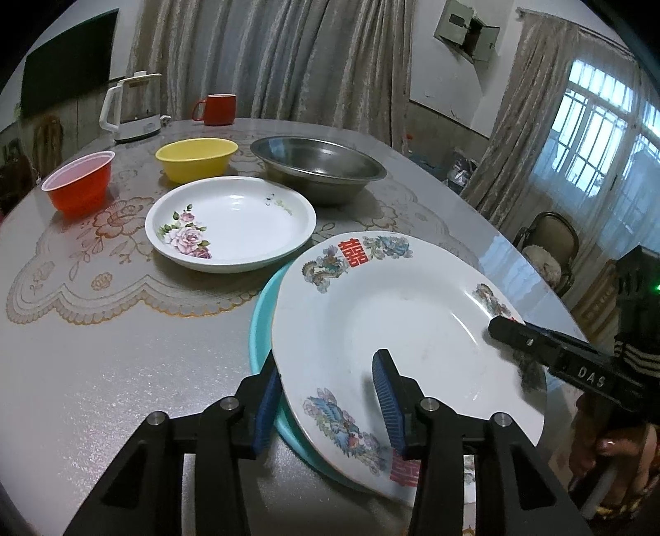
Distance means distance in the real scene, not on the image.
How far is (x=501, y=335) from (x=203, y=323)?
0.705 feet

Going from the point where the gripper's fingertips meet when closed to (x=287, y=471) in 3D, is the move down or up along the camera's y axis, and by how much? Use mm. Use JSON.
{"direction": "down", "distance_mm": 58}

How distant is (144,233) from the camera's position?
0.194 m

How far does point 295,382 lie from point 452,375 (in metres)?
0.113

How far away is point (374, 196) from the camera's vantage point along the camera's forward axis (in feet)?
1.185

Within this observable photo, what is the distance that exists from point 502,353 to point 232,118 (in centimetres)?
75.4

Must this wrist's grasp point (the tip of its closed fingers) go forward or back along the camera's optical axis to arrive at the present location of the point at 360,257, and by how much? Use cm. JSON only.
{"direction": "forward", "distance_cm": 5.2}

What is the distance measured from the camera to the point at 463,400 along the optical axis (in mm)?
139

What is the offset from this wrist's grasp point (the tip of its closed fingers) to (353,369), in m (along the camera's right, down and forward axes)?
(0.014, 0.011, 0.007)

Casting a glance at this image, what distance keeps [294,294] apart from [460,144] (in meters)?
2.996

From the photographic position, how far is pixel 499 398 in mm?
136

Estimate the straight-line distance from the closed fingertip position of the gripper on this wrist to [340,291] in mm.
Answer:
47

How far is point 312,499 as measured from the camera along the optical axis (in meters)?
0.095

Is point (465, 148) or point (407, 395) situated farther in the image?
point (465, 148)

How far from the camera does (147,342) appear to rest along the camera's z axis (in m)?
0.129

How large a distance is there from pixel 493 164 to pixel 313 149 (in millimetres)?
2311

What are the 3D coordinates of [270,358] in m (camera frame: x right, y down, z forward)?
(-0.026, 0.032, 0.110)

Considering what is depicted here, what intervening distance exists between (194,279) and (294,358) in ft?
0.375

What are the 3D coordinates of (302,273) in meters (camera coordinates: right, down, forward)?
(-0.015, -0.008, 0.150)

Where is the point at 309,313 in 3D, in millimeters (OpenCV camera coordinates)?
(-10, 14, 135)

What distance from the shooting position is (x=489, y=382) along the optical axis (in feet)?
0.487

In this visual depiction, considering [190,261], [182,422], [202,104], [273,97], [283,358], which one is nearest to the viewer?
[182,422]

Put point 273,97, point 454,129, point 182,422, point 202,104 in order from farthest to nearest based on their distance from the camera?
point 454,129, point 273,97, point 202,104, point 182,422

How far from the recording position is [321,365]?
11.7 centimetres

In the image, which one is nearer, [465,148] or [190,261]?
[190,261]

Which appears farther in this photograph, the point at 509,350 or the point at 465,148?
the point at 465,148

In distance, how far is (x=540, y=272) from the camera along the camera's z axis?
52.10 inches
